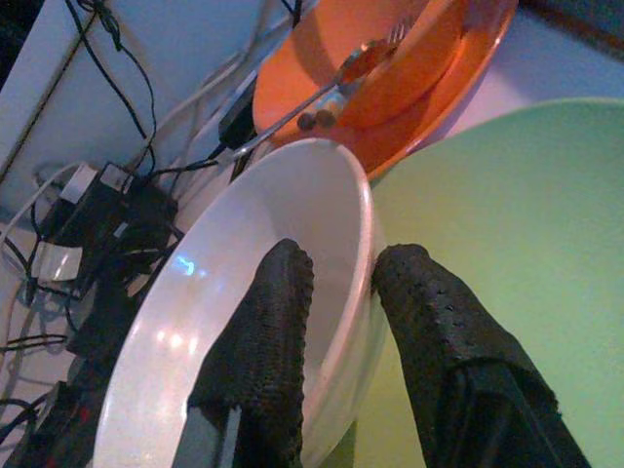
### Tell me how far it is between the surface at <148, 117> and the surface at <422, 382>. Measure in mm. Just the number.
522

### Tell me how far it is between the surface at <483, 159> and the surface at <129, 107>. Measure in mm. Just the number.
447

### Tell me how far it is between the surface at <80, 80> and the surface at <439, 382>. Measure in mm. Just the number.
523

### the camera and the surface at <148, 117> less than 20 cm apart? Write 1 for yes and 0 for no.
0

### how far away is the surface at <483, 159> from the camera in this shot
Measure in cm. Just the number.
17.9

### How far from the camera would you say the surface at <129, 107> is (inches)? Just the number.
19.0

